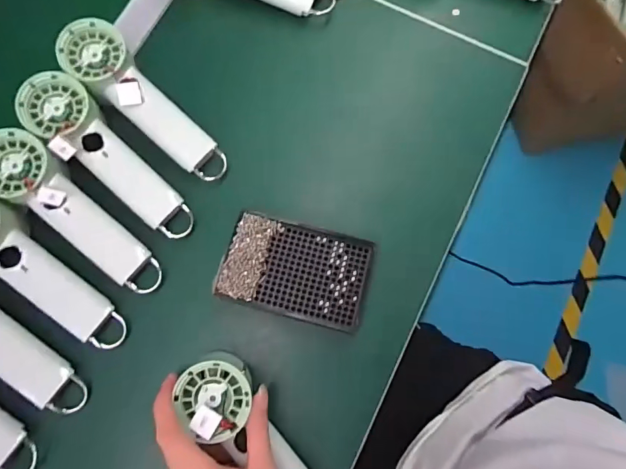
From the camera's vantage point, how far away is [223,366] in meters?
0.37

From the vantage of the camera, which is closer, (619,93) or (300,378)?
(300,378)

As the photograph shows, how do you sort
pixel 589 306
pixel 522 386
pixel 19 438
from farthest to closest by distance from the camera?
pixel 589 306
pixel 522 386
pixel 19 438

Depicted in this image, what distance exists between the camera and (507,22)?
536 millimetres

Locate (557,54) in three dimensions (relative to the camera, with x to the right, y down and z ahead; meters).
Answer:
(0.554, -0.410, 1.041)

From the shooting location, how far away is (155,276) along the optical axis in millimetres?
439

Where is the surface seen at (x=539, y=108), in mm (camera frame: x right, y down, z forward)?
(579, -322, 1175)

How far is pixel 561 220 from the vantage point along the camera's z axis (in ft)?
4.16

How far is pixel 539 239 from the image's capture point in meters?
1.29

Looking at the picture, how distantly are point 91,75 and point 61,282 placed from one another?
0.675ft

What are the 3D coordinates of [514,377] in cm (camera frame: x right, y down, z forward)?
(23.7, 16.9, 53.9)

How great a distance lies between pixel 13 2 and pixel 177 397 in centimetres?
58.5

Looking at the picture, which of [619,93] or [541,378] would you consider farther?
[619,93]

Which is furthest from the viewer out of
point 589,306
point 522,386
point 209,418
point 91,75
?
point 589,306

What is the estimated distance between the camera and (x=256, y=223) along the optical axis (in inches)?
17.37

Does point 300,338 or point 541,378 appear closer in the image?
point 300,338

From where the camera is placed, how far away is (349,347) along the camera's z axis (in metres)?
0.45

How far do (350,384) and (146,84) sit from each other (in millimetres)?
359

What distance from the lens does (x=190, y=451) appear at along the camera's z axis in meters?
0.34

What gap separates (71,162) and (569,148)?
47.84 inches

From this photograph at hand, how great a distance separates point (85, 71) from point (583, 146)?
120.9cm

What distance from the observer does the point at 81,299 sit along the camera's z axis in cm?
42.4

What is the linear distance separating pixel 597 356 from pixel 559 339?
23.1 centimetres
